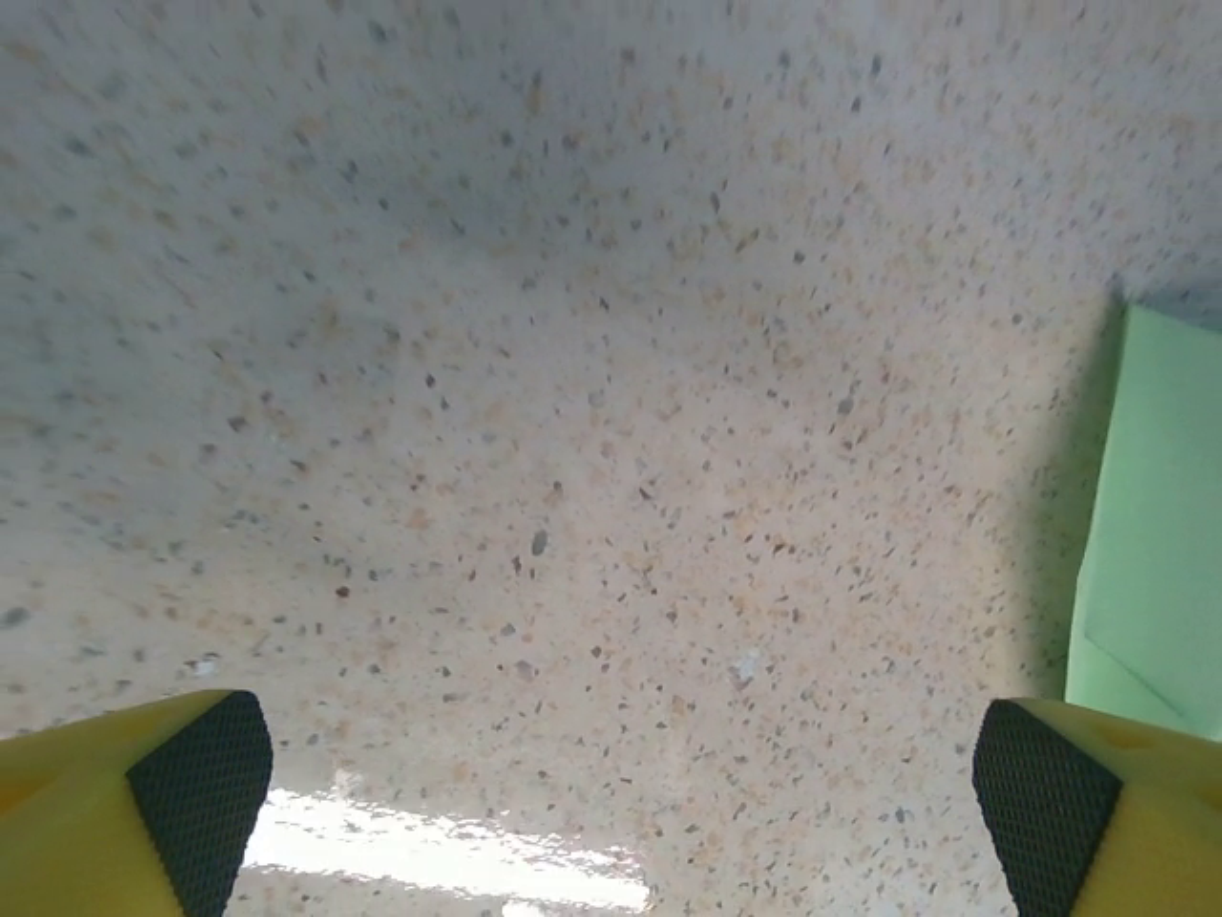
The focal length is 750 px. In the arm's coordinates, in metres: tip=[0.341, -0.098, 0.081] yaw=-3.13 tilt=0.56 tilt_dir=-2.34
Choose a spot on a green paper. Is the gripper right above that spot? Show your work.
Green paper: at (1148, 610)
Going straight down, the gripper lands at: (487, 590)
Error right in the image: about 0.215 m
Error up in the image: about -0.028 m
Image right, in the arm's axes = (cos(yaw), sin(yaw)) = (cos(-3.13), sin(-3.13)) = (-1.000, -0.012)
Image up, in the arm's axes = (-sin(yaw), cos(yaw)) = (0.012, -1.000)
Move = error right * image right + error up * image up = 0.215 * (-1.000, -0.012) + (-0.028) * (0.012, -1.000) = (-0.215, 0.025) m
Goal = tip + move = (0.341, -0.098) + (-0.215, 0.025) = (0.126, -0.073) m
Length of the move = sqrt((-0.215)^2 + 0.025^2) = 0.216 m
Lined up (within 0.02 m)? 0.216 >= 0.02, so no
